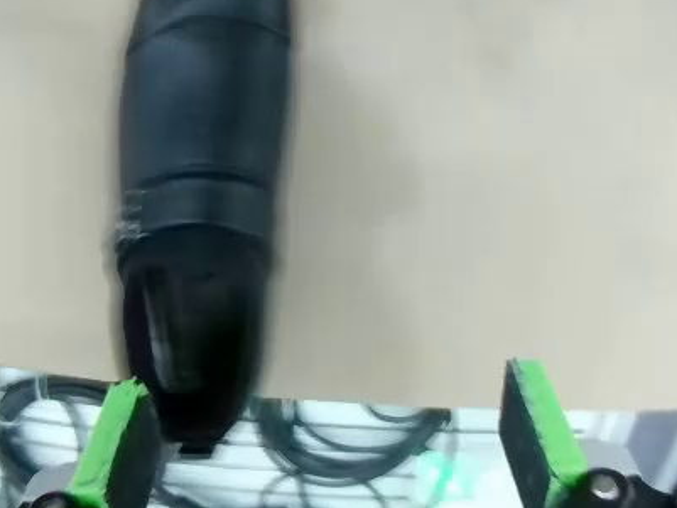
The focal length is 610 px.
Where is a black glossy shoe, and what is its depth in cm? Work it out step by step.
Location: (206, 86)
Edge pixels: (121, 164), (278, 180)
Apparent span = sqrt((278 - 121)^2 + (180 - 164)^2) = 158 px
Real span ≈ 7.3 cm
Distance = focal length * real span / apparent span = 610 * 7.3 / 158 = 28.2 cm
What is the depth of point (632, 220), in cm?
35.5
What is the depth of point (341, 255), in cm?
35.0
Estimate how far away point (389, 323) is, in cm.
36.6
